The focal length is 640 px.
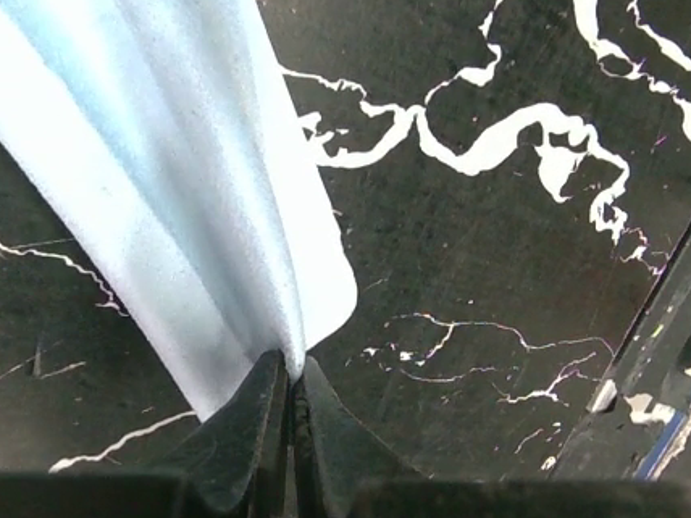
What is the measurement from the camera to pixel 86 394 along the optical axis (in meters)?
0.14

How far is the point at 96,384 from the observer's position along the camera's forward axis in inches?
5.44

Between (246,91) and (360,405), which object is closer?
(246,91)

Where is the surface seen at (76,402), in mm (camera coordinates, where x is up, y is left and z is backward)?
(-33, 61, -137)

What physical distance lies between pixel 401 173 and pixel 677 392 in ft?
0.67

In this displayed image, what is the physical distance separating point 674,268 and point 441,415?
0.11m

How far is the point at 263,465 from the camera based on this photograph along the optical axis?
8.2 centimetres

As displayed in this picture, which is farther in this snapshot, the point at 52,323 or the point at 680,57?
the point at 680,57

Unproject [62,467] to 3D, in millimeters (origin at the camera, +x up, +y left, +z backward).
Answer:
(-49, 67, -142)

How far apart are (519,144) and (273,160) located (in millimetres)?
74

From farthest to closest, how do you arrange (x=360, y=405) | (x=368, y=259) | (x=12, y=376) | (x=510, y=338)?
(x=510, y=338) → (x=360, y=405) → (x=368, y=259) → (x=12, y=376)

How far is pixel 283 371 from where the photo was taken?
12.8 cm

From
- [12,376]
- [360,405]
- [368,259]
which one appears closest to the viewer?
[12,376]

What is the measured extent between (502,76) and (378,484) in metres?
0.15

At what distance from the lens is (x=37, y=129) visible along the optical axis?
0.365 ft

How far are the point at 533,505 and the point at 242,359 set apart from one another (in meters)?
0.12

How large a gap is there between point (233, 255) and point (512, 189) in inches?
3.37

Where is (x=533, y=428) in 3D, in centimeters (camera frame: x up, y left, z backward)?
(-6.3, -7.0, -24.0)

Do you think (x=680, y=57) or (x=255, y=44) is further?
(x=680, y=57)

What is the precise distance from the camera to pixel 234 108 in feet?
0.42

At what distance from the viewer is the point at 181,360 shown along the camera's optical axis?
0.14m

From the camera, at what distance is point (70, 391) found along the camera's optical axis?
13.5cm

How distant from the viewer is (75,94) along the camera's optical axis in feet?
0.37
